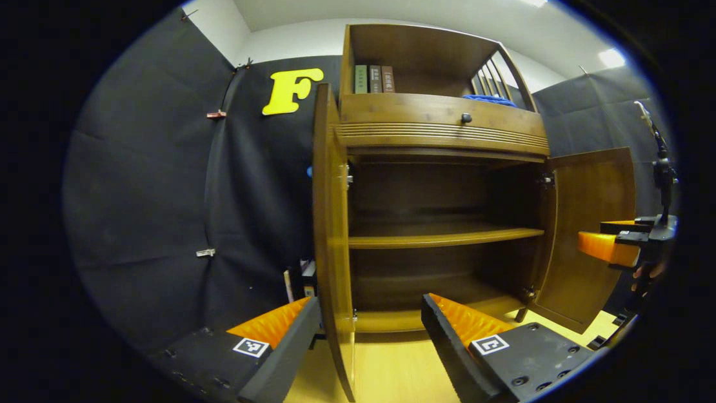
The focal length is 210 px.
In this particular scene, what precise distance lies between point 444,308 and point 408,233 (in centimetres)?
43.1

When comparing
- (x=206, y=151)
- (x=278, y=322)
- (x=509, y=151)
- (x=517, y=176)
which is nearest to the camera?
(x=278, y=322)

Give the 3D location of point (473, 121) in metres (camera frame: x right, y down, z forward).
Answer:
(0.273, -0.219, 0.404)

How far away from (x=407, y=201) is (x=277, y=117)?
2.424 feet

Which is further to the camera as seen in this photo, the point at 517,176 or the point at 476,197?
the point at 476,197

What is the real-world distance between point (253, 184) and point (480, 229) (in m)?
0.92

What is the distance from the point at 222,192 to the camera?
2.703 feet

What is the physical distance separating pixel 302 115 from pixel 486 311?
1.14 meters

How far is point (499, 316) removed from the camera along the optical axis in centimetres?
42.0

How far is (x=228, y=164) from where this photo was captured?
83.4cm

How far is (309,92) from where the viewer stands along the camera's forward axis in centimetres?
86.8

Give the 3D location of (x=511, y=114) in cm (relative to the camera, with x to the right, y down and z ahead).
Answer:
(40.6, -26.7, 39.0)

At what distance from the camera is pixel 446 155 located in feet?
1.40

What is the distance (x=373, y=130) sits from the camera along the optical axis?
1.375 ft

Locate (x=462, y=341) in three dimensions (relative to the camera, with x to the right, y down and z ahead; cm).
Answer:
(5.0, 7.8, 6.9)

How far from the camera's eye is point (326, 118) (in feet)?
0.49

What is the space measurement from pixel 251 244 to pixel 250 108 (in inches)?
29.87

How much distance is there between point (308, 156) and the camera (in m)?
0.87

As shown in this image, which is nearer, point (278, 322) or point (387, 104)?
point (278, 322)

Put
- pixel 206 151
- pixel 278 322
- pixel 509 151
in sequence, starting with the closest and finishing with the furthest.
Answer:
pixel 278 322, pixel 509 151, pixel 206 151

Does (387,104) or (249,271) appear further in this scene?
(249,271)

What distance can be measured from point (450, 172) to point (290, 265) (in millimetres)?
848

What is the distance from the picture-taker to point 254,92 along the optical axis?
839 millimetres
